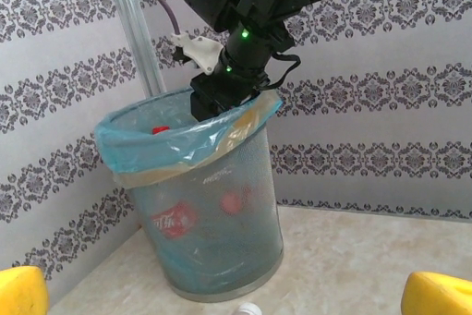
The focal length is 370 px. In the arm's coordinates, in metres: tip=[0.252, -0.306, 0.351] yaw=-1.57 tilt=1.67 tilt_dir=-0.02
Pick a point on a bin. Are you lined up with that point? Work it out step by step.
Bin: at (197, 179)
Where the gripper would land if lowered straight down: below the image
Error right in the image: about -0.060 m
Error up in the image: about 0.341 m
Image right, in the arm's axes = (cos(yaw), sin(yaw)) = (cos(-1.57), sin(-1.57)) = (0.001, -1.000)
Image up, in the arm's axes = (-sin(yaw), cos(yaw)) = (1.000, 0.001)
Move = error right * image right + error up * image up = -0.060 * (0.001, -1.000) + 0.341 * (1.000, 0.001) = (0.341, 0.060) m
Target = tip + move = (0.252, -0.306) + (0.341, 0.060) = (0.593, -0.246) m
Length of the move = sqrt(0.341^2 + 0.060^2) = 0.346 m
Lined up (within 0.02 m)? 0.346 >= 0.02, so no
